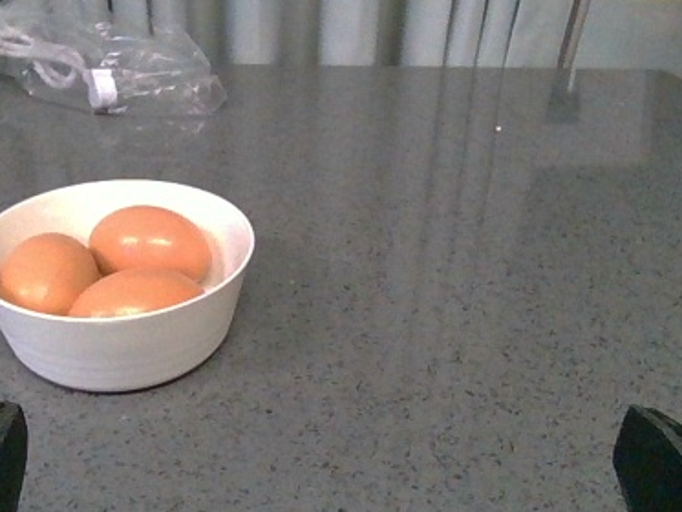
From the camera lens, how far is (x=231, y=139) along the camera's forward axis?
54.0 centimetres

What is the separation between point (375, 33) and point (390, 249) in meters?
0.395

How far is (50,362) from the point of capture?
0.887 feet

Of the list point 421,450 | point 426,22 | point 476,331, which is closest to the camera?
point 421,450

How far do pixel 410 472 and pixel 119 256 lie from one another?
0.511 ft

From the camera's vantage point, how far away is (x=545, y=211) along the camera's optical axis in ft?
1.518

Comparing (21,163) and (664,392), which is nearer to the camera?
(664,392)

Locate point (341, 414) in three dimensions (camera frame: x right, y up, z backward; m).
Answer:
(0.000, -0.062, -0.288)

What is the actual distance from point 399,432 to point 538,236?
0.630 feet

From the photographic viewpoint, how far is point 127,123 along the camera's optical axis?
559 mm

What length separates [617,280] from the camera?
39.4 centimetres

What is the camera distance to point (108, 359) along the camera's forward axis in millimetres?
265

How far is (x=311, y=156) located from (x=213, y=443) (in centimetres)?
29.0

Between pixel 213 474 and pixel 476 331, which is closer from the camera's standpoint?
pixel 213 474

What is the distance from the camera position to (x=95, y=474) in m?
0.248

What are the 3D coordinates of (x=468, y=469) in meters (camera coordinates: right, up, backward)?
(0.046, -0.077, -0.269)

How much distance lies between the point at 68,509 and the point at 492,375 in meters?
0.179

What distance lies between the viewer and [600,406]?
1.003 feet

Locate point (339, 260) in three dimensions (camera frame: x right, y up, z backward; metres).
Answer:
(-0.002, -0.003, -0.393)

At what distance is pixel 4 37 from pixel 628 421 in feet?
2.141

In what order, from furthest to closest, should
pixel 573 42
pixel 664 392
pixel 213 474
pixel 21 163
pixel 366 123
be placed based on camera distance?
pixel 573 42
pixel 366 123
pixel 21 163
pixel 664 392
pixel 213 474

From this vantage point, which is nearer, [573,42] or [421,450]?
[421,450]

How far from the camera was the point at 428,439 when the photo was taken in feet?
0.920
